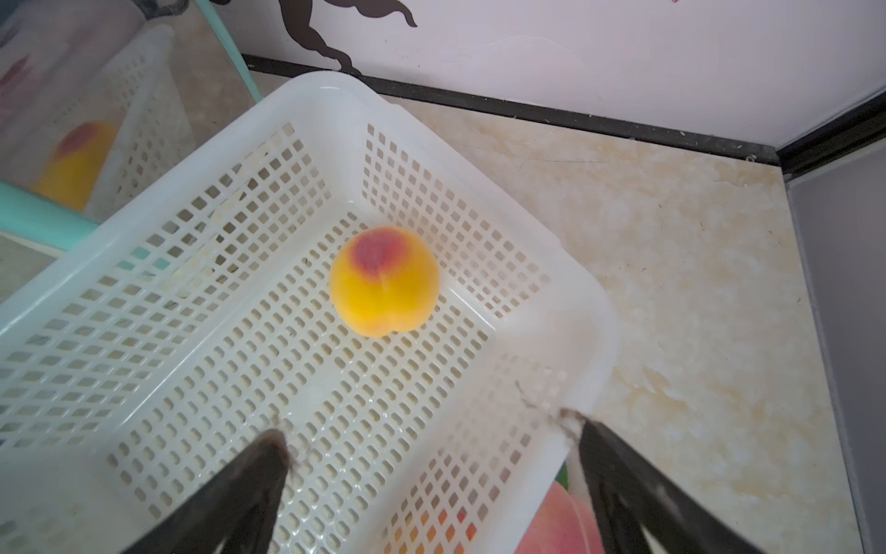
Input: Given that the white basket at (176, 341) won't move, must the yellow peach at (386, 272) go left or right to reach it?
(1) left (2) right
Output: (1) left
Input: Is the yellow peach narrow enough to fit between fingers that open to 100 mm?
(1) No (2) Yes
Output: (2) Yes
